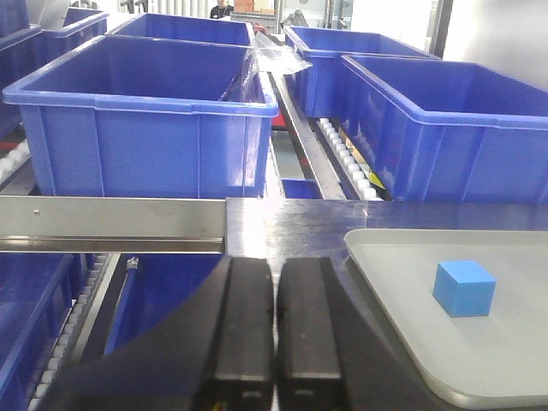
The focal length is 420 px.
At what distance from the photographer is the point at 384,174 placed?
73.9 centimetres

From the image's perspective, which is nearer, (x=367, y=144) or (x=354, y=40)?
(x=367, y=144)

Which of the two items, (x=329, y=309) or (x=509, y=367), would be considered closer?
(x=329, y=309)

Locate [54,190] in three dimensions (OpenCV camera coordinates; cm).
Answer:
(-29.7, 0.5, 60.0)

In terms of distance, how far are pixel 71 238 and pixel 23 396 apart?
1.656 feet

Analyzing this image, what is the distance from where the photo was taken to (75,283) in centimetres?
120.4

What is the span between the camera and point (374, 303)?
1.265 feet

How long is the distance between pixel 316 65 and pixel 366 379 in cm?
100.1

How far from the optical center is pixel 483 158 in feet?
2.09

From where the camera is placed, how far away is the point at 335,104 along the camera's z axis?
1062 mm

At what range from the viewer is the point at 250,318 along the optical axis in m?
0.09

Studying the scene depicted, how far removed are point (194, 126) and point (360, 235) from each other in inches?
10.29

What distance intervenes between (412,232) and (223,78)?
633mm

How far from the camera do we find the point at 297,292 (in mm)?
98

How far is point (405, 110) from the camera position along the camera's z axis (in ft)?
2.04

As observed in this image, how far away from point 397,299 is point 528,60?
3.069 feet

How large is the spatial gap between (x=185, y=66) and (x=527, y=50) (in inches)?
32.70

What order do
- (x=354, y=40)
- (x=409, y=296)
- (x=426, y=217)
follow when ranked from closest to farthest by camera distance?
(x=409, y=296)
(x=426, y=217)
(x=354, y=40)

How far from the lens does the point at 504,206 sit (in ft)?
2.12

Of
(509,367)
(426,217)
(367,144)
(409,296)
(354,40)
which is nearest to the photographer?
(509,367)

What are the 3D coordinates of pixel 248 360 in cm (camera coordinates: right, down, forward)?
(-0.3, 3.1, 7.7)

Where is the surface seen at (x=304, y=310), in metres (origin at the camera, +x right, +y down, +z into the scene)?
(0.009, 0.027, 0.091)

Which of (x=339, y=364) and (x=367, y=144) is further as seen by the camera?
(x=367, y=144)
